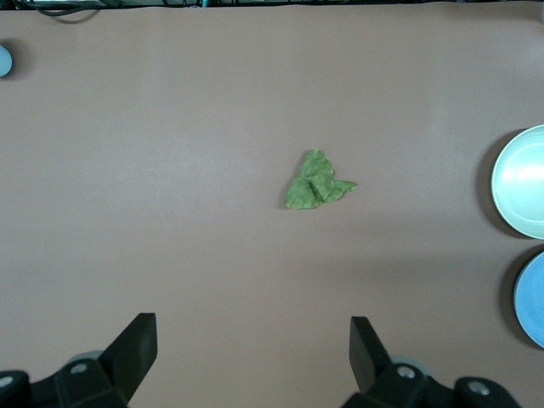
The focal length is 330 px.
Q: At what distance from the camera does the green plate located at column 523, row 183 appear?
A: It's roughly 58.0 centimetres from the lens.
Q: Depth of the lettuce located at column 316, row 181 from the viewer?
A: Around 57.7 centimetres.
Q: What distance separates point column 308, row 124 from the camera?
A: Approximately 59.5 centimetres.
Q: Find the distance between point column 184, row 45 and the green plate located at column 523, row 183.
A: The distance is about 65.6 centimetres.
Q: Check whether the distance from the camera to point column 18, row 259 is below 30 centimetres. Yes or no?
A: No
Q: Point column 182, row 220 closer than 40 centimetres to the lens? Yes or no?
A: No
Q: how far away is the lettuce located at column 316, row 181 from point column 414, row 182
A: Roughly 17.9 centimetres in a straight line.
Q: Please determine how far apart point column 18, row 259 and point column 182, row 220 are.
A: My estimate is 32.4 centimetres.
